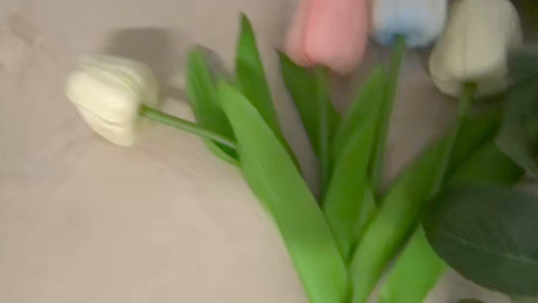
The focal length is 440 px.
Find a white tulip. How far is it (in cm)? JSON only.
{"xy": [113, 96], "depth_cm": 19.3}
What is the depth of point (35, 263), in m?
0.213
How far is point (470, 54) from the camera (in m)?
0.177
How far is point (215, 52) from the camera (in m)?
0.225
